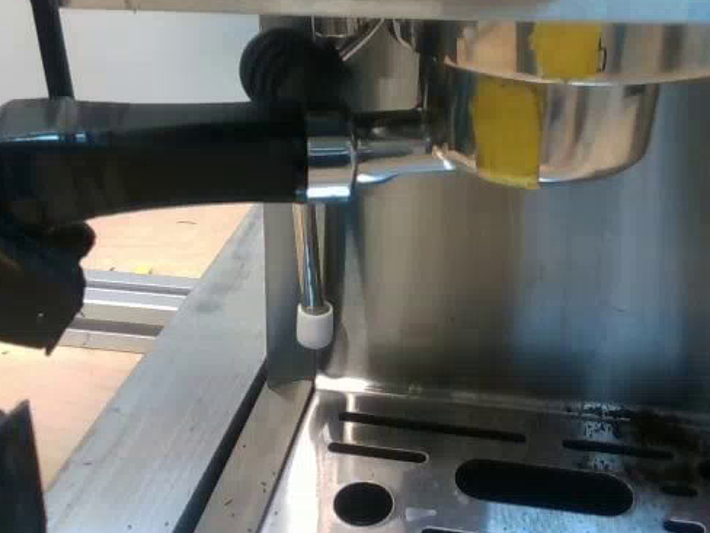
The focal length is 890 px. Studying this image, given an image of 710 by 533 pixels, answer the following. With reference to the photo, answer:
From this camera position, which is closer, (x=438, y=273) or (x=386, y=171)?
(x=386, y=171)

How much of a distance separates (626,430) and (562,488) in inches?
1.45

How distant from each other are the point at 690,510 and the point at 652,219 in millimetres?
92

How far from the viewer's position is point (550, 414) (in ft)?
1.049

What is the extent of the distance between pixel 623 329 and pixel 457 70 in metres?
0.134

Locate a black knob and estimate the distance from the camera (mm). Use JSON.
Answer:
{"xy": [278, 64], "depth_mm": 271}

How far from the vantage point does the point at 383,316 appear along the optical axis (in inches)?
12.74

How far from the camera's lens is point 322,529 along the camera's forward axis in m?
0.278

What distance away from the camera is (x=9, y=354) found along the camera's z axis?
45.9 cm

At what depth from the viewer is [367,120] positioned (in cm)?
22.9

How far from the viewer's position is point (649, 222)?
0.934 feet

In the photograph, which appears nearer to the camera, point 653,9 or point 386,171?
point 653,9

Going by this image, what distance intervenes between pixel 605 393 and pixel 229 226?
1.030 ft

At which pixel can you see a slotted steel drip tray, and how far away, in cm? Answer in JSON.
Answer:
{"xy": [508, 484], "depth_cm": 29.3}

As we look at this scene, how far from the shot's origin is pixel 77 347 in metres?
0.461

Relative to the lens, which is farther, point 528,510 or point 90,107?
point 528,510

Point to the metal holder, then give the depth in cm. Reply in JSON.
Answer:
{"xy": [552, 105], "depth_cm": 20.4}

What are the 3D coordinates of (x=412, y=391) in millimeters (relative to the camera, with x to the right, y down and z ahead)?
(22, 47, 334)

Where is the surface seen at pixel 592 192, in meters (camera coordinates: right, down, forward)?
(0.076, -0.024, 0.284)

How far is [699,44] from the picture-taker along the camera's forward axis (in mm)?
169
